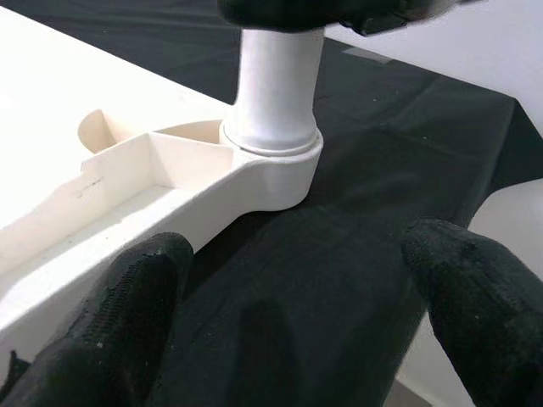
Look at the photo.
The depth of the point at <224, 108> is 21.8 centimetres.
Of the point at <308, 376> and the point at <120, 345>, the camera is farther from the point at <308, 376>.
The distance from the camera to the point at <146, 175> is 20.2 centimetres.
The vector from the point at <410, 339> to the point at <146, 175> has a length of 16.8 centimetres.
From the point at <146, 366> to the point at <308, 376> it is 9.8 centimetres.
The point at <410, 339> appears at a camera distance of 17.0 centimetres.
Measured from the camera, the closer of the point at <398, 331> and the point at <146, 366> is the point at <146, 366>.
